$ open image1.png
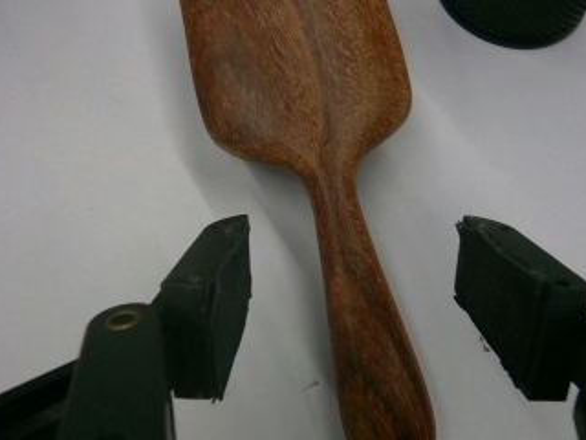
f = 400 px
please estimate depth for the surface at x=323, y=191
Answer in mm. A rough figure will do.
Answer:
~137 mm.
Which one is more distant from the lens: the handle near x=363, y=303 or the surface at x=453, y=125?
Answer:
The surface at x=453, y=125.
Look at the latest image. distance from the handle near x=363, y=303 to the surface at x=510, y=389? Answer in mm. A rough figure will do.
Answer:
~69 mm.
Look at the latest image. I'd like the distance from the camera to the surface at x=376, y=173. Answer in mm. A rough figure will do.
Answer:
~174 mm.
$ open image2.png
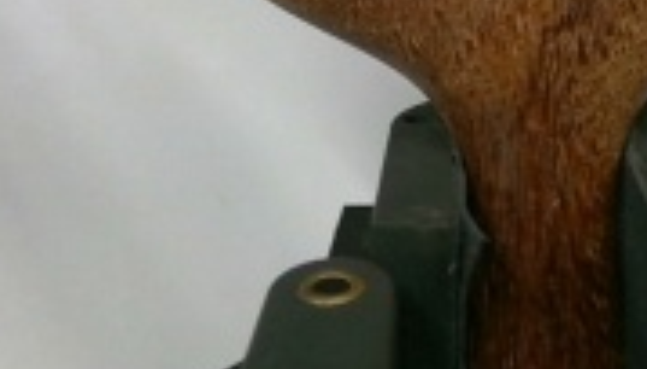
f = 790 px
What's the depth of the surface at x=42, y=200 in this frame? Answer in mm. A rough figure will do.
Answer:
~261 mm.
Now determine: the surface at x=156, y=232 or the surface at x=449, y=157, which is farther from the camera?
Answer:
The surface at x=156, y=232.
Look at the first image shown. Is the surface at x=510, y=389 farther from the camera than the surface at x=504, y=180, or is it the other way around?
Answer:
The surface at x=504, y=180.
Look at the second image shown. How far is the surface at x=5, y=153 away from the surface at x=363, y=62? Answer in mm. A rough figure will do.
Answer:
~120 mm.
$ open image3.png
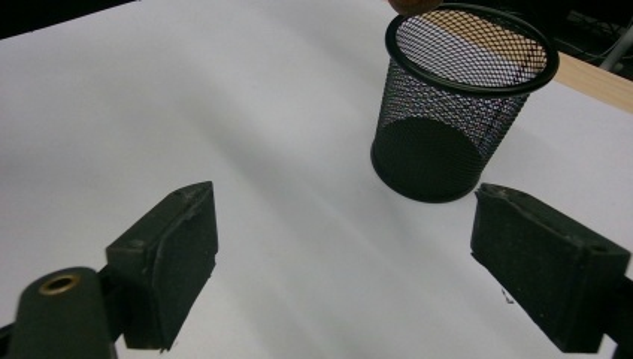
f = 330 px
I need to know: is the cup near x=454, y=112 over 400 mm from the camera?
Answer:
No.
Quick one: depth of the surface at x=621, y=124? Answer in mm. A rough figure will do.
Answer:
~274 mm.
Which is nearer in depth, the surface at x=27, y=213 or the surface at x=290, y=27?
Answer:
The surface at x=27, y=213.
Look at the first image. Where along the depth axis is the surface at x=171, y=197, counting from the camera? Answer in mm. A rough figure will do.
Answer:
~171 mm.
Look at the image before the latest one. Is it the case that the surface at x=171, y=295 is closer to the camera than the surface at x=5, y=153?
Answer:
Yes.
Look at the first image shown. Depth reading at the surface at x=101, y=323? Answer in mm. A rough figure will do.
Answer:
~64 mm.
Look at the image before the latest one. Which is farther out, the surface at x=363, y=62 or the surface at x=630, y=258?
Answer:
The surface at x=363, y=62.
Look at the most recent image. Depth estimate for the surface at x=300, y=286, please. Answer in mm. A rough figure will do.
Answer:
~193 mm.
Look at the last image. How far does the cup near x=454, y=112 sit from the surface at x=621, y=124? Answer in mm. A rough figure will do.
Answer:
~216 mm.
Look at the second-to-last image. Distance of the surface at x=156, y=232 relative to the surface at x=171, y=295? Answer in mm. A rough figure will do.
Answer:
~22 mm.
